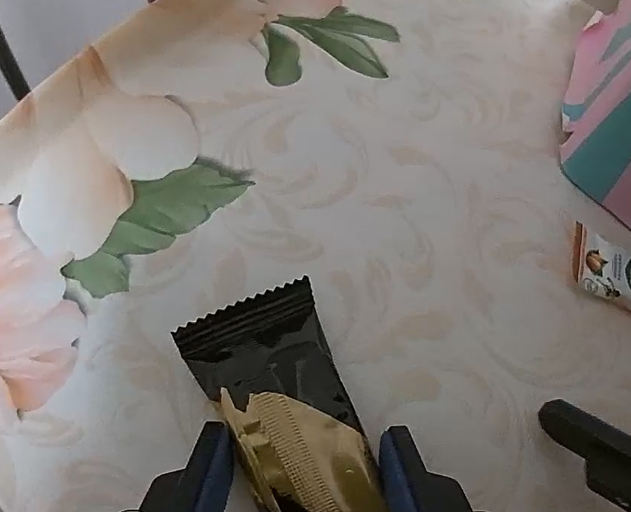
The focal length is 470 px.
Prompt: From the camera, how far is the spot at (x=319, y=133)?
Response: 17.5 cm

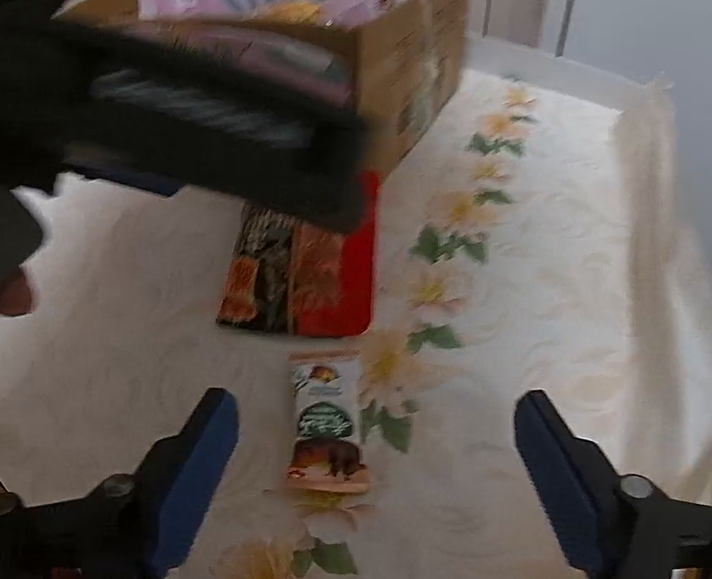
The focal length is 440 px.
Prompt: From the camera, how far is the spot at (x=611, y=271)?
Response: 19.7 cm

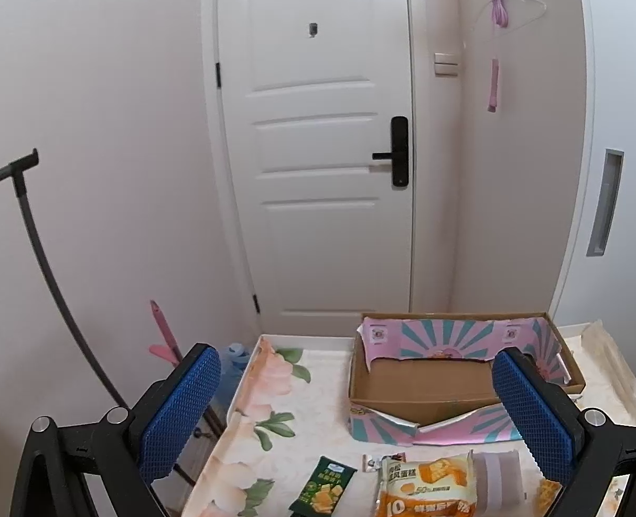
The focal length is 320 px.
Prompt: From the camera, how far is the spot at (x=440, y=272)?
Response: 135.4 cm

